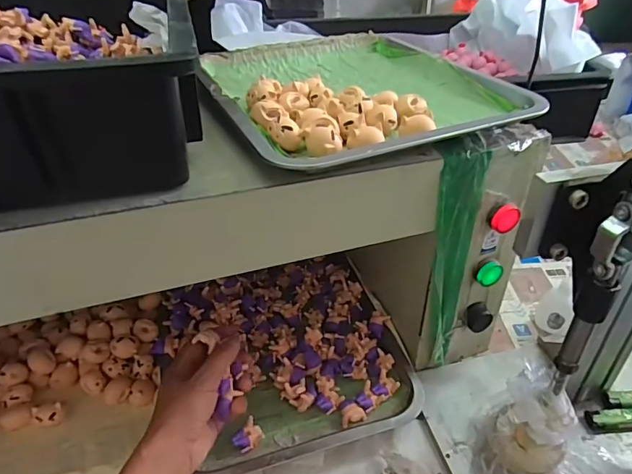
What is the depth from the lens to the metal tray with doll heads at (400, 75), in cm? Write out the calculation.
Edge pixels: (241, 134), (535, 92)
Actual span across the view ≈ 29.7 cm
Span in pixels = √((535 − 241)² + (134 − 92)²) = 297 px
Focal length ≈ 460 px
Depth = focal length × actual span ÷ span in pixels = 460 × 29.7 ÷ 297 = 46.0 cm
